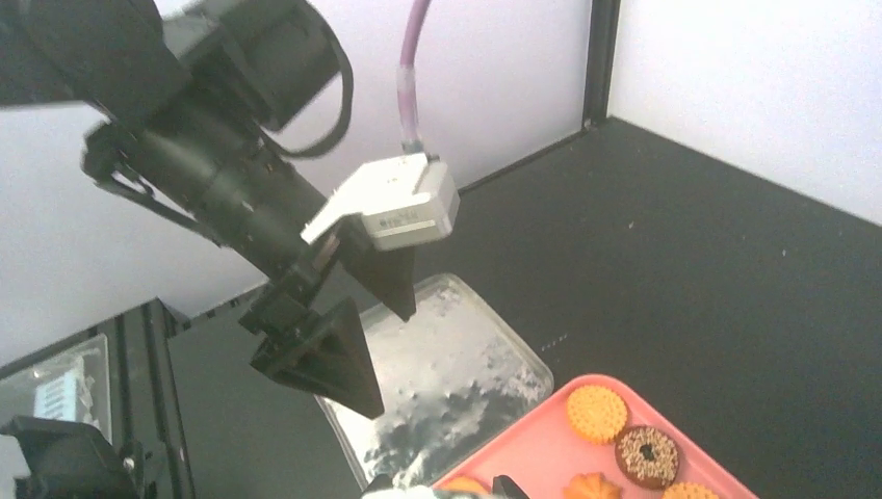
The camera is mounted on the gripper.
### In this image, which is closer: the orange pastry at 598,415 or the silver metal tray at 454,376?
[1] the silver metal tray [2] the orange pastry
2

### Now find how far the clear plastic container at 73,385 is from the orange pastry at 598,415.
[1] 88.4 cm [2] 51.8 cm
2

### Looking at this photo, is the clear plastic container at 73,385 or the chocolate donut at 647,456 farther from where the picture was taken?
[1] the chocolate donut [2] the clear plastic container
2

